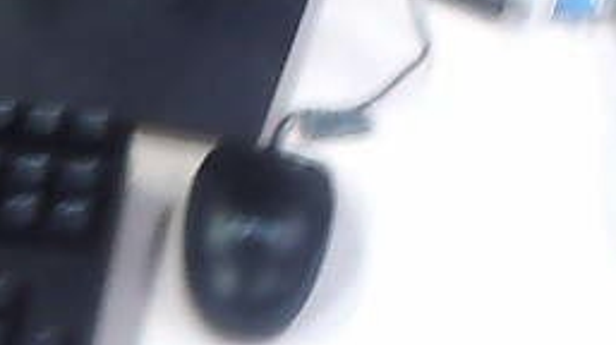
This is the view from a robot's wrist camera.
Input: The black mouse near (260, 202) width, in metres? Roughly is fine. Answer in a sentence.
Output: The true width of the black mouse near (260, 202) is 0.06 metres.
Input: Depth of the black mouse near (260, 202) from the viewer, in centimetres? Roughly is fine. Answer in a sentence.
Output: The camera sees the black mouse near (260, 202) at a depth of 44 centimetres.
